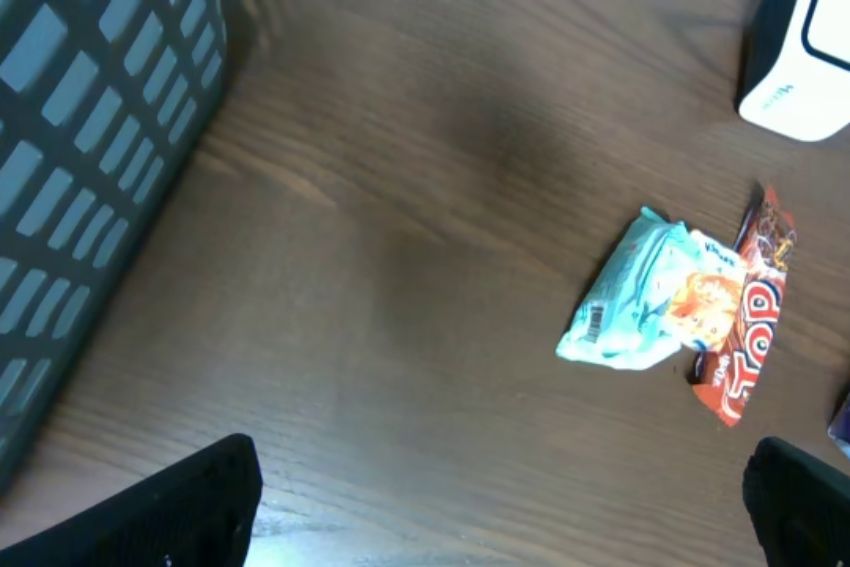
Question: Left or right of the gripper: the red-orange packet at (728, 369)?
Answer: Right.

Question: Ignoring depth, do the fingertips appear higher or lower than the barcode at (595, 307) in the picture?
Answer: Lower.

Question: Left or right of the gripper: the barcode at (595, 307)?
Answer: Right.

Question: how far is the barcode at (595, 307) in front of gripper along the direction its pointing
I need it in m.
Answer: Approx. 0.223m.

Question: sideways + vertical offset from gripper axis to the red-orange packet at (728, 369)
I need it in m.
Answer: Right: 0.157m / down: 0.135m.

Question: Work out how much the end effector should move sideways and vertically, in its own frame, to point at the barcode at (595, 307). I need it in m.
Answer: Right: 0.062m / down: 0.089m.

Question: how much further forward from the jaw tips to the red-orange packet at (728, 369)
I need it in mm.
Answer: Approx. 220mm.

